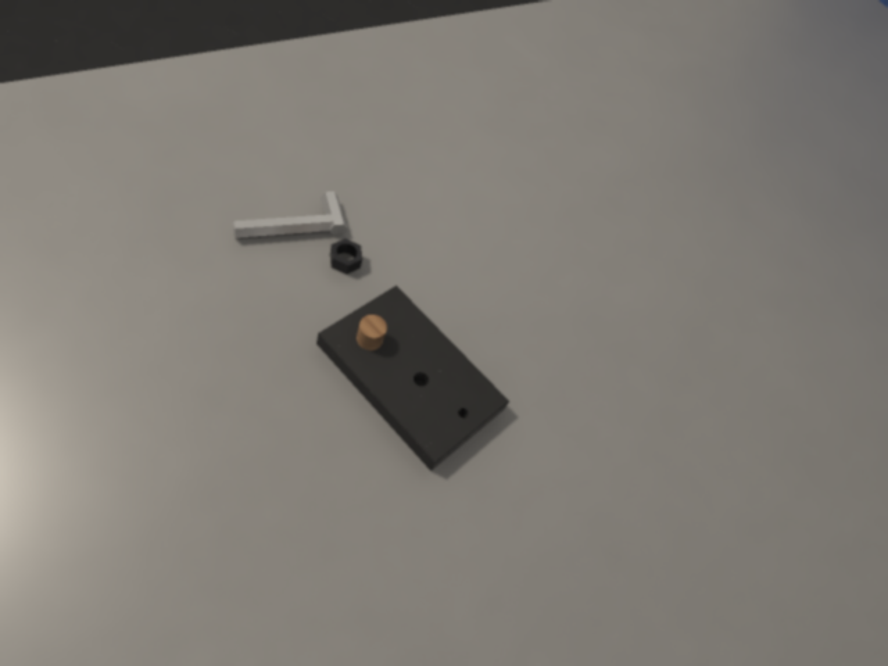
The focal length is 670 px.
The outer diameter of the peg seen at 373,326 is 1.0 centimeters.
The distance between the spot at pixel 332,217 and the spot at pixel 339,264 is 2.4 centimeters.
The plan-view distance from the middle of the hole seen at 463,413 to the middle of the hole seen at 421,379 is 2.1 centimeters.
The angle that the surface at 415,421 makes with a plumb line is 90°.
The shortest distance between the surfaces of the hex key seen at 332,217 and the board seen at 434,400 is 3.8 centimeters.
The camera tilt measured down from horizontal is 55°.
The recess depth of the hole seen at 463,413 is 0.5 centimeters.
